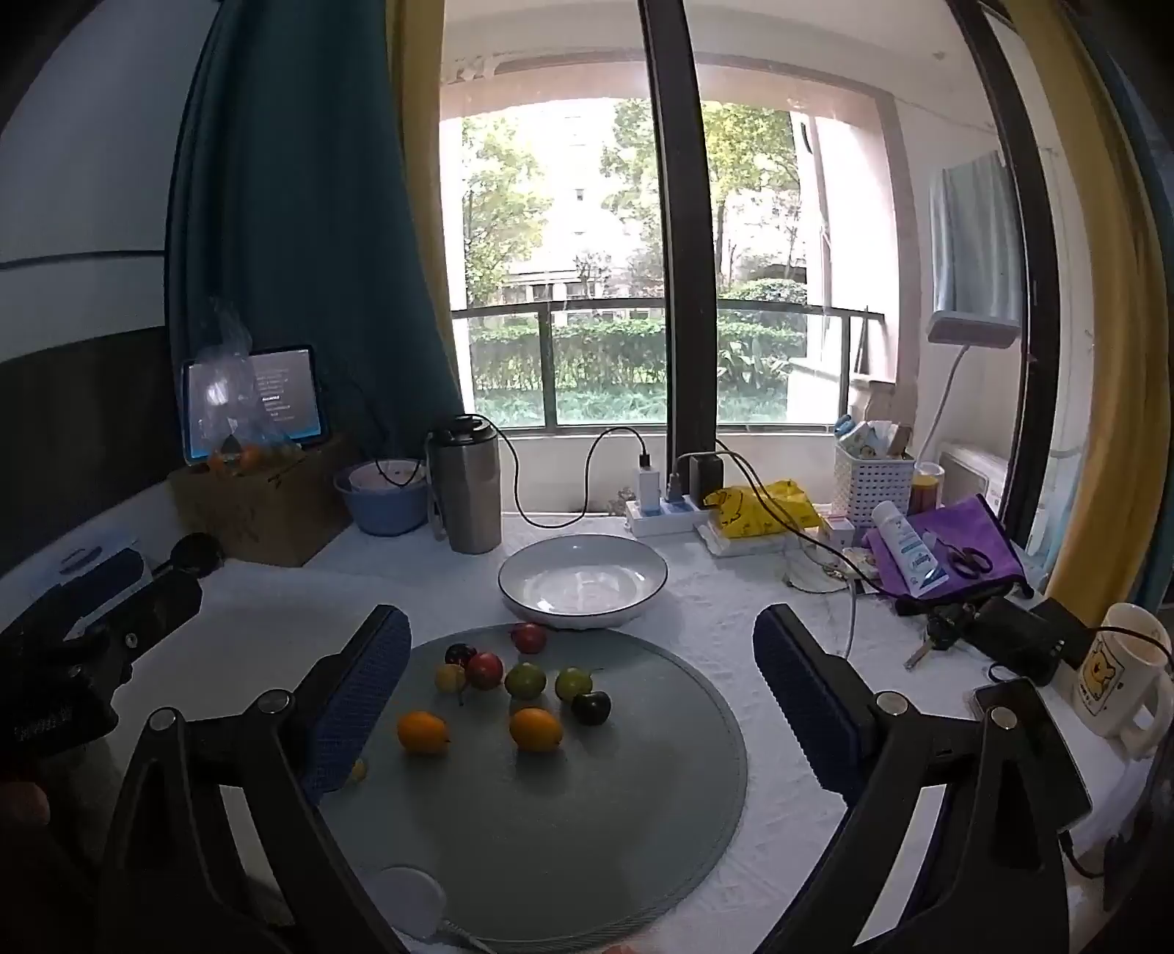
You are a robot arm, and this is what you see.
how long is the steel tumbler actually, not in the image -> It's about 183 mm long.
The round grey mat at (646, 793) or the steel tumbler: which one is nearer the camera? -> The round grey mat is closest.
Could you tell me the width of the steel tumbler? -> That'd be about 93 mm.
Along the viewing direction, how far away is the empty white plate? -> I'd say 506 mm.
